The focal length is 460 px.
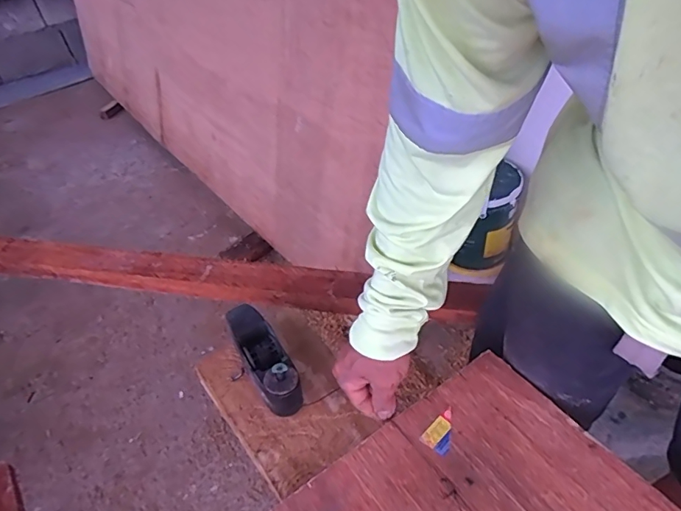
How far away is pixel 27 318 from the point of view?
134.0 centimetres

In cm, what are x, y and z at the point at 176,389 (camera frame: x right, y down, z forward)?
(-40.5, 33.2, 114.6)

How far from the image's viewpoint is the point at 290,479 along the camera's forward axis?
1.545 feet

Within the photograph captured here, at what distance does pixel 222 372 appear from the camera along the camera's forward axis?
56.2 centimetres

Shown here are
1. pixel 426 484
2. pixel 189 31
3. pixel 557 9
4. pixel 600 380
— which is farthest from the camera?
pixel 189 31

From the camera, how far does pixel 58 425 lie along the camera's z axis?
1092 mm

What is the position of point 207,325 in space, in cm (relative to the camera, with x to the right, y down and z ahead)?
(-37.2, 19.6, 129.6)

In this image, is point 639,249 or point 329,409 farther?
point 329,409

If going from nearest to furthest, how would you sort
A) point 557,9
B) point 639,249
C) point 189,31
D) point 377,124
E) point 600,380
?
point 557,9 → point 639,249 → point 600,380 → point 377,124 → point 189,31

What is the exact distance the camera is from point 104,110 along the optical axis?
7.647 feet

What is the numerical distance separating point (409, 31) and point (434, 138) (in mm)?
80

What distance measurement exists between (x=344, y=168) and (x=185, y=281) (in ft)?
1.773

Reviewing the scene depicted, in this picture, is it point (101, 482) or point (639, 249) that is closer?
point (639, 249)

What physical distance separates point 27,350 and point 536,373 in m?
1.329

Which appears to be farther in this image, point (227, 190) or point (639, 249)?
point (227, 190)

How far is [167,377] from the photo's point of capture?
1179 mm

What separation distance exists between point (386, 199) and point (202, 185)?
155.8 centimetres

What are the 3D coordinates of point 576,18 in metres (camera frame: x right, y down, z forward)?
(0.100, -0.101, 0.197)

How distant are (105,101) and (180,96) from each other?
93.9 centimetres

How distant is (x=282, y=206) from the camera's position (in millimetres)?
1310

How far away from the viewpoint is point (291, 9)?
102.1cm

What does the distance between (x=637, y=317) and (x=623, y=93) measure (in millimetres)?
276

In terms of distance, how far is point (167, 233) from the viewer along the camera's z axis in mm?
1621
